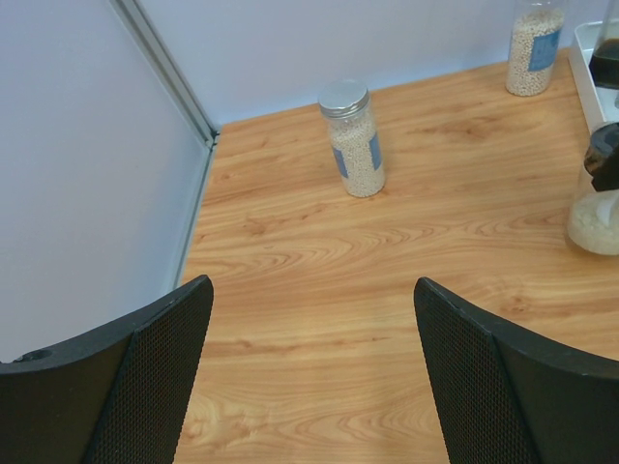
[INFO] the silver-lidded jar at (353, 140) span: 15.5 cm
